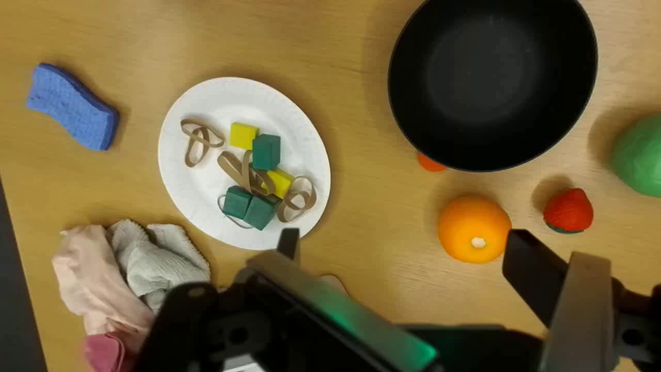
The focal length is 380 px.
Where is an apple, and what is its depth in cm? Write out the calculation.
Location: (640, 155)
Edge pixels: (635, 123), (635, 190)
Span in the image = 190 − 123 = 67 px
Actual span ≈ 6.4 cm
Depth = focal length × actual span ÷ span in the image = 380 × 6.4 ÷ 67 = 36.3 cm
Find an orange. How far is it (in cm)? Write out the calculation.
Location: (472, 230)
Edge pixels: (465, 262), (481, 197)
Span in the image = √((481 − 465)² + (262 − 197)²) = 67 px
Actual span ≈ 7.3 cm
Depth = focal length × actual span ÷ span in the image = 380 × 7.3 ÷ 67 = 41.4 cm
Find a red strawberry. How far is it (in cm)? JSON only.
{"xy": [568, 210], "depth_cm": 39.4}
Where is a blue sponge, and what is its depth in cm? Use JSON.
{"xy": [72, 105], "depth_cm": 50.0}
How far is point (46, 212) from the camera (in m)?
0.620
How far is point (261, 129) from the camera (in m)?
0.479
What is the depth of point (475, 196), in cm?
42.5
